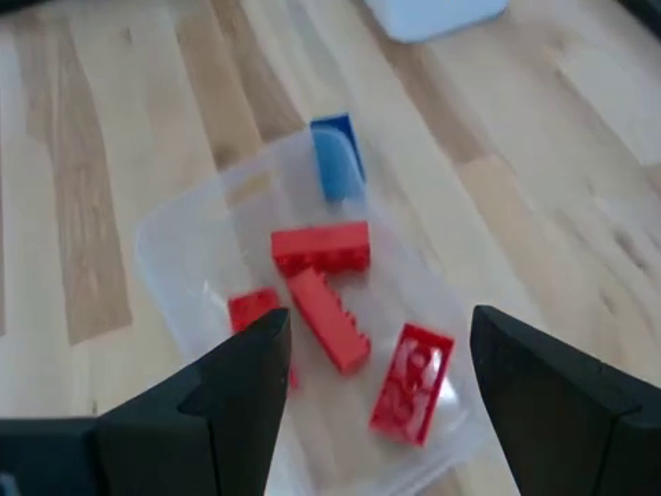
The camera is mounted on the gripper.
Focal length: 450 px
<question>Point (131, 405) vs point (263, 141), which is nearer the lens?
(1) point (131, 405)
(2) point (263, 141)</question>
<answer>1</answer>
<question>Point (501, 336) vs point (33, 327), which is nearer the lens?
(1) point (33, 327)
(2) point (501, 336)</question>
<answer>2</answer>
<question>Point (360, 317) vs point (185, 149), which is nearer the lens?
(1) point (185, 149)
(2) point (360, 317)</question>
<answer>2</answer>
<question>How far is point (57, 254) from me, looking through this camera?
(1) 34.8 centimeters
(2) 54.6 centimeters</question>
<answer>1</answer>
